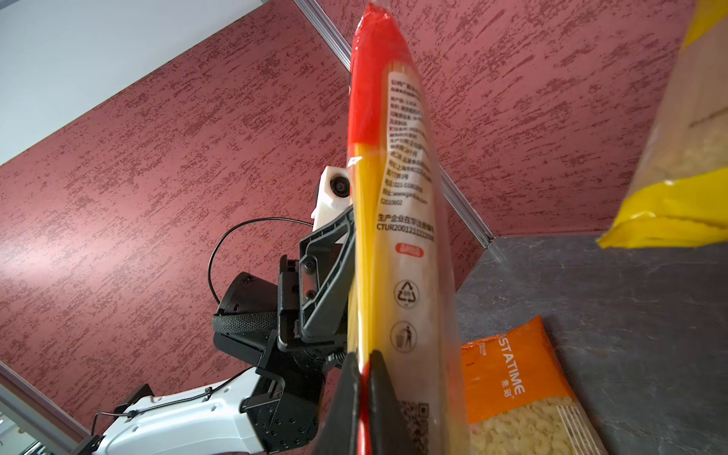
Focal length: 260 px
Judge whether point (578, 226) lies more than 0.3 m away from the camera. Yes.
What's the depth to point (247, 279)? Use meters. 0.248
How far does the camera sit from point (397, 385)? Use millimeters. 86
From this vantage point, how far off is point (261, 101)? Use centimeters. 68.6
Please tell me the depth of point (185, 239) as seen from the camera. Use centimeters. 60.5
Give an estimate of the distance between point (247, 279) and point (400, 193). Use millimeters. 201
